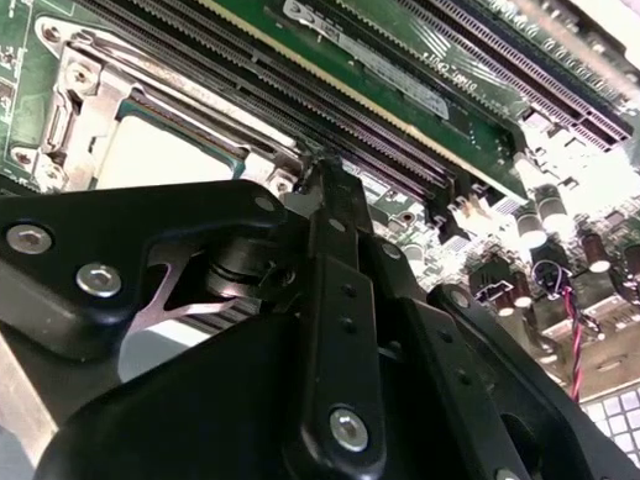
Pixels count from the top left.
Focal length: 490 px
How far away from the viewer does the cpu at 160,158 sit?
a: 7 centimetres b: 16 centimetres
b: 16 centimetres

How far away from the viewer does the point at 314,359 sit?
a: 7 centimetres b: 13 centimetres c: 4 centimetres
a: 7 centimetres

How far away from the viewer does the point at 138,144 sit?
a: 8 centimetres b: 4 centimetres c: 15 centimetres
c: 15 centimetres

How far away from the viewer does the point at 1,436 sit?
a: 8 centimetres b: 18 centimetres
b: 18 centimetres

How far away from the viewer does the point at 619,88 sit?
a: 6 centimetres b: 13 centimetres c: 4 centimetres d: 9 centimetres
b: 13 centimetres

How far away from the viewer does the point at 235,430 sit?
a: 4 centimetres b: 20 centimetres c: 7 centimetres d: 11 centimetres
c: 7 centimetres

